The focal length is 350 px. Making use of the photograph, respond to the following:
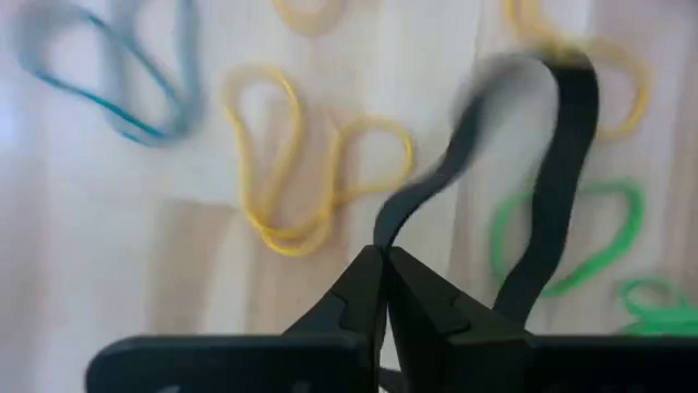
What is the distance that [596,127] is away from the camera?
150 mm

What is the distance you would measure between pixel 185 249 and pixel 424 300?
121mm

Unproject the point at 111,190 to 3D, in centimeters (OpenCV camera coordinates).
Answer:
(-10.5, -0.4, 15.2)

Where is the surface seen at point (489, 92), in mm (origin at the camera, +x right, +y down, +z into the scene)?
(58, -46, 150)

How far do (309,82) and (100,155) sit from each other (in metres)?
0.10

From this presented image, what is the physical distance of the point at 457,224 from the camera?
0.502ft

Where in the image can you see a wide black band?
(546, 207)

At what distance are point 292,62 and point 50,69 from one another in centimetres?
10.4

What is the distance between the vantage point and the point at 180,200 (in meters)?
0.15

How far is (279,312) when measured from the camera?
6.13 inches

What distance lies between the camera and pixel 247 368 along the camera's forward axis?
0.04m

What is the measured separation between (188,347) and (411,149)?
0.422 ft

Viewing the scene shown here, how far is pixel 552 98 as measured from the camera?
0.491 ft

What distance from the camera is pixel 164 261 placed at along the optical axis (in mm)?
154

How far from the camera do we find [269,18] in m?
0.15
